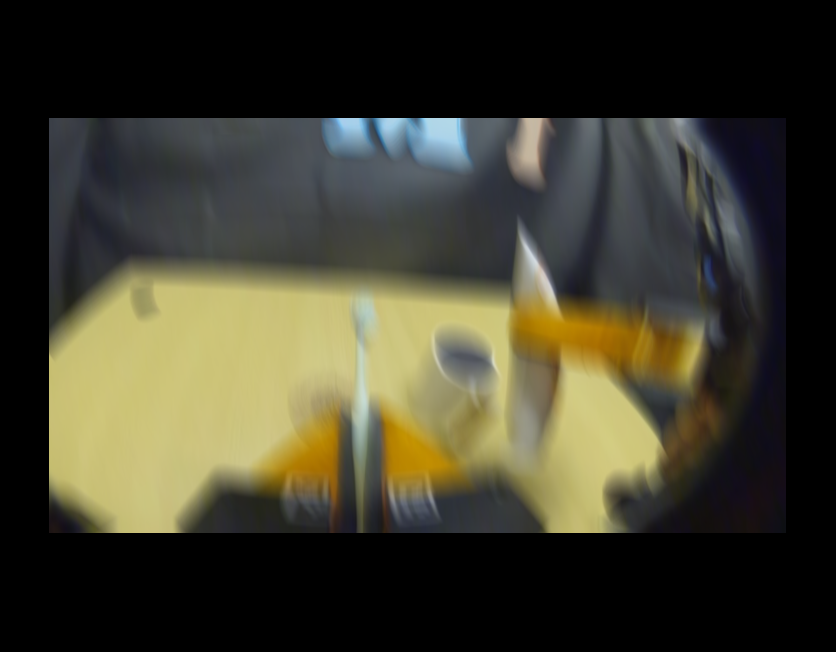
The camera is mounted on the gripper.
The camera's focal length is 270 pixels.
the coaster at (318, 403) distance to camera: 30 centimeters
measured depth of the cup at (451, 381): 28 centimeters
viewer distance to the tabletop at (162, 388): 22 centimeters
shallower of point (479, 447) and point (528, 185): Point (479, 447)
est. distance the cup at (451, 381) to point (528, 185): 76 centimeters
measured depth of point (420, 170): 63 centimeters
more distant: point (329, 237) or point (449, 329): Point (329, 237)
